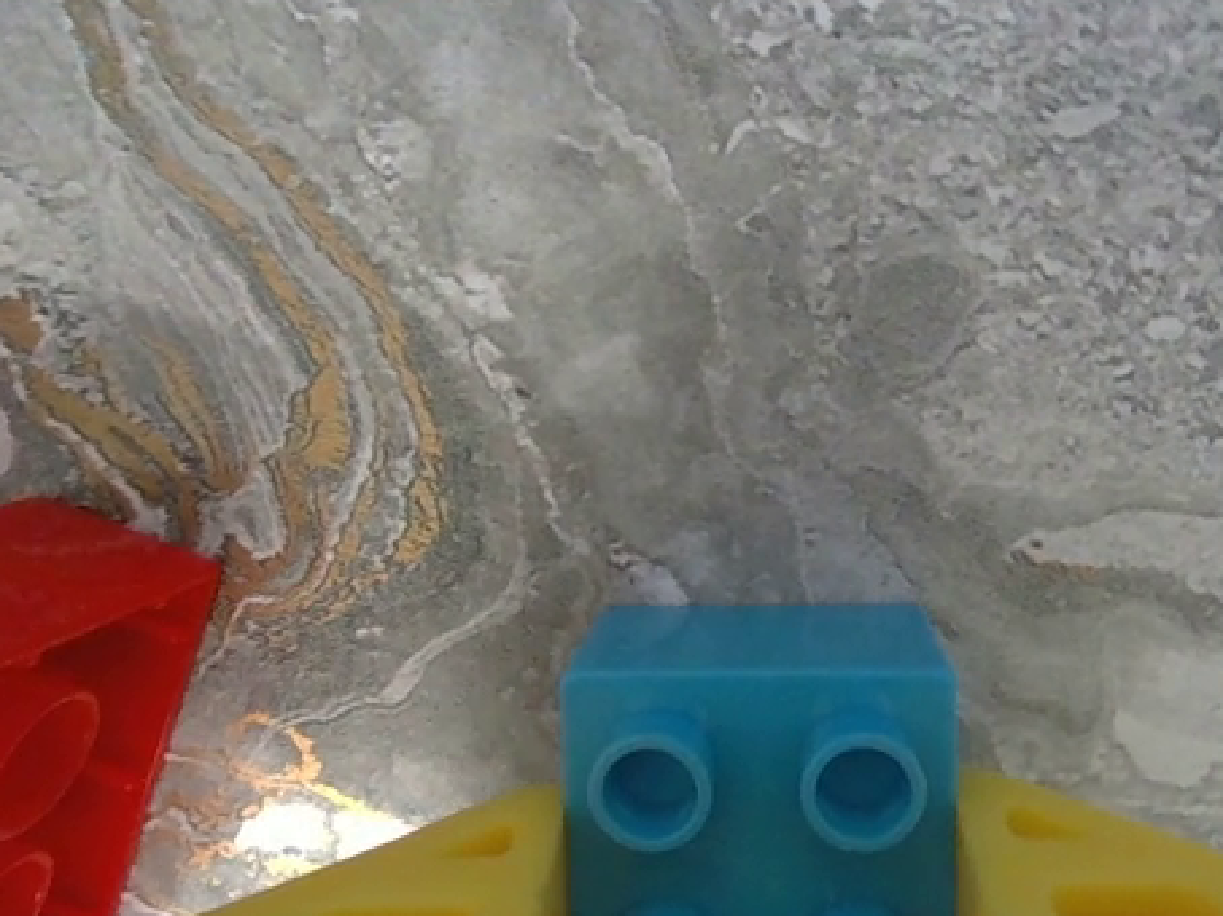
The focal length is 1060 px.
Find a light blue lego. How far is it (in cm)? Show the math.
Pixel: (758, 755)
Edge pixels: (569, 843), (952, 843)
Span in pixels = 952 − 569 = 383 px
Physical span ≈ 3.1 cm
Depth = focal length × physical span ÷ span in pixels = 1060 × 3.1 ÷ 383 = 8.6 cm
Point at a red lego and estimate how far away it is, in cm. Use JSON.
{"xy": [39, 623], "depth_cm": 7.8}
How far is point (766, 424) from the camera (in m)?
0.099
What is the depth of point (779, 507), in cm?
10.0
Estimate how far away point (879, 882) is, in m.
0.085
